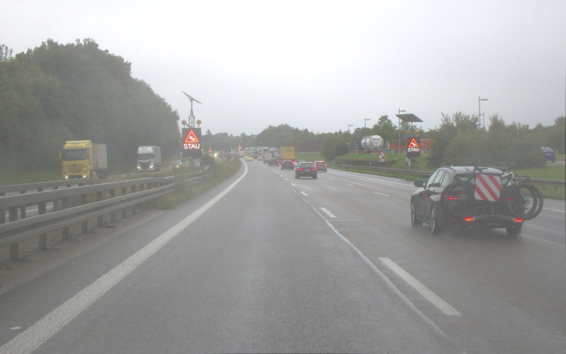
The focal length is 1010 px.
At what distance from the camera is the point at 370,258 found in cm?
1620

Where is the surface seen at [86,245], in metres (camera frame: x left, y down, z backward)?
(3.57, 1.31, -18.47)

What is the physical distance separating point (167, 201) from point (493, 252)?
16.2 meters

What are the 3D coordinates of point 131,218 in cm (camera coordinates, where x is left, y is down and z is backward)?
(395, 117, -2678)

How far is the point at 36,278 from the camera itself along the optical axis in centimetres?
1310

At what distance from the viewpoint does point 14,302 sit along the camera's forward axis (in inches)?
430

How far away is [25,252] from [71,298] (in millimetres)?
4230

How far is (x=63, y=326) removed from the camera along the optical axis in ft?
30.8

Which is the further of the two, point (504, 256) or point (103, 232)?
point (103, 232)

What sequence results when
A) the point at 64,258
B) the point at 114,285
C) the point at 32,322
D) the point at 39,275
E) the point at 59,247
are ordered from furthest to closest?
the point at 59,247 → the point at 64,258 → the point at 39,275 → the point at 114,285 → the point at 32,322

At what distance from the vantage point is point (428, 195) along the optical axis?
1886 centimetres

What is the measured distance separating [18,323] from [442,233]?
10.8 metres

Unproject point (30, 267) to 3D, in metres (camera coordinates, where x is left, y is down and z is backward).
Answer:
(3.62, 1.35, -14.60)

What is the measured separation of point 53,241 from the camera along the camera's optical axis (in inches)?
677

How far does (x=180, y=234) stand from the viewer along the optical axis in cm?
2100

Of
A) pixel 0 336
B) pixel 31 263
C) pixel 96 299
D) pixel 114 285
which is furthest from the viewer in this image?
pixel 31 263

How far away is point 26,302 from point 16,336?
7.28ft

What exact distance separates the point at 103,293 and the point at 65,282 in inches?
52.4

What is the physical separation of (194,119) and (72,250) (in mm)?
54939

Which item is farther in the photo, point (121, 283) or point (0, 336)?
point (121, 283)

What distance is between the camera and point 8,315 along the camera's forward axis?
33.2ft

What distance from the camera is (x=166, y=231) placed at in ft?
72.4

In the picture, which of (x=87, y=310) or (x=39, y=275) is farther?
(x=39, y=275)
